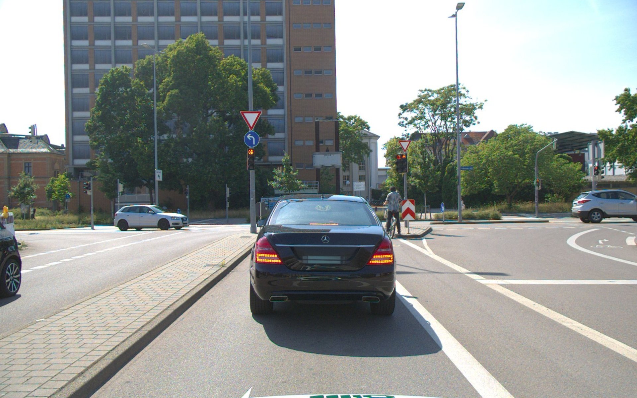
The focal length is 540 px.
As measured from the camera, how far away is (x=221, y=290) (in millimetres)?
8637

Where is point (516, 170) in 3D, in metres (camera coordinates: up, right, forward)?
(2.15, 17.46, 48.63)

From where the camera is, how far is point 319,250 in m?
6.07

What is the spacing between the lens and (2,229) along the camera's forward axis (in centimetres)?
845

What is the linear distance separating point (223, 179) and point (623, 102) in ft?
141

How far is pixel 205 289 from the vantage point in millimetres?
8206

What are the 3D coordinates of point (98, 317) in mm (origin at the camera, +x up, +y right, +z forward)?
(-1335, -2585, 6146)

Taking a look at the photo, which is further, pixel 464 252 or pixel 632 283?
pixel 464 252

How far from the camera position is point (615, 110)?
180 ft

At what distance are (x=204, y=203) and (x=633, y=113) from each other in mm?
50439

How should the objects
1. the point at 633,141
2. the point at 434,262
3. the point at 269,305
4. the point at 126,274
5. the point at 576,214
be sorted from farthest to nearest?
the point at 633,141 > the point at 576,214 > the point at 434,262 > the point at 126,274 > the point at 269,305

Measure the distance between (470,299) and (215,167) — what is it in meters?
52.2

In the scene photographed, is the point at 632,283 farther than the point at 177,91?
No

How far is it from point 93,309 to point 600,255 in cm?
1274

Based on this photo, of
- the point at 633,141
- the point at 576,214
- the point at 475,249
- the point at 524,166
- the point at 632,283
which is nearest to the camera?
the point at 632,283

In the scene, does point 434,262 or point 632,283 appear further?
point 434,262

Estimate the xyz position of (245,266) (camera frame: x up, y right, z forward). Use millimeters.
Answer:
(-1458, -1689, 11538)

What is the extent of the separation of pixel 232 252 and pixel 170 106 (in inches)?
1813

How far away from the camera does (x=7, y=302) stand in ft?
26.2

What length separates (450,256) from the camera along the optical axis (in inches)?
542

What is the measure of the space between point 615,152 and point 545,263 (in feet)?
170

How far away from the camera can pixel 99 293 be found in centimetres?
771

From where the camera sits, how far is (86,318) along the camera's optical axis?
6.21m
